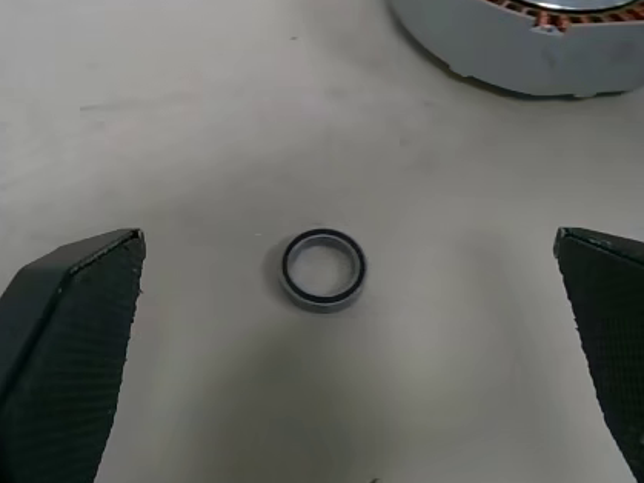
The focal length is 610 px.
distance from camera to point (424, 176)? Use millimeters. 151 millimeters
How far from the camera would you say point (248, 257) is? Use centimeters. 13.7 centimeters
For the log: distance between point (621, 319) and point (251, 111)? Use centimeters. 10.7 centimeters
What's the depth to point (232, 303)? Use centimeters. 13.1 centimeters
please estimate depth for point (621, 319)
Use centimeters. 8.5 centimeters
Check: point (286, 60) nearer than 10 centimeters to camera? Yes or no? No
